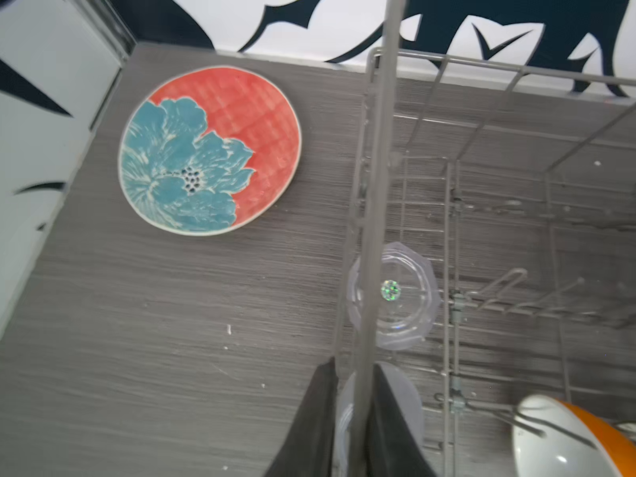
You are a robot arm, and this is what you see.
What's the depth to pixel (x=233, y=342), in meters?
About 0.31 m.
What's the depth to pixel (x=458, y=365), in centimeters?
Somewhere near 27 cm.
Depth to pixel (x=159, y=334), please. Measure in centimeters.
Around 32 cm.
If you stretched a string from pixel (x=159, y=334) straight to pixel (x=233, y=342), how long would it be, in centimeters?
It's about 8 cm.
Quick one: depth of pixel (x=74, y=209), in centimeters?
Looks like 37 cm.
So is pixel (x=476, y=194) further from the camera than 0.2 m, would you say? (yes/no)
Yes
